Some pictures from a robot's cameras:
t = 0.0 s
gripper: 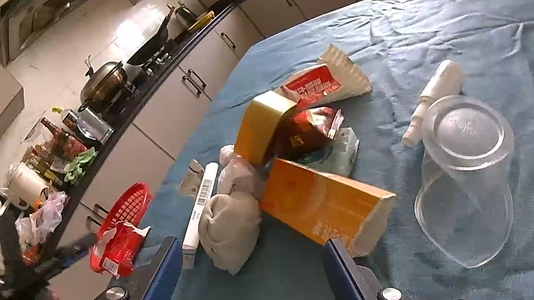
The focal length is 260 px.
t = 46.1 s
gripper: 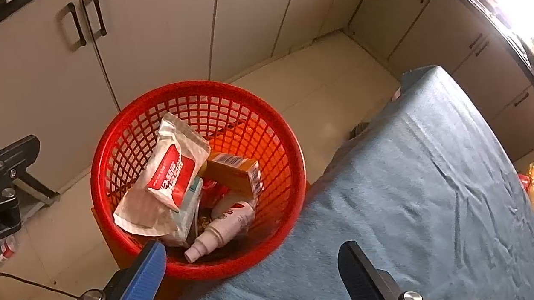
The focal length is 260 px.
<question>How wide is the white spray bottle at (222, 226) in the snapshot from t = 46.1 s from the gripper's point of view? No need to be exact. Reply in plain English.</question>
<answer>The white spray bottle at (222, 226) in the snapshot from t = 46.1 s: about 0.03 meters.</answer>
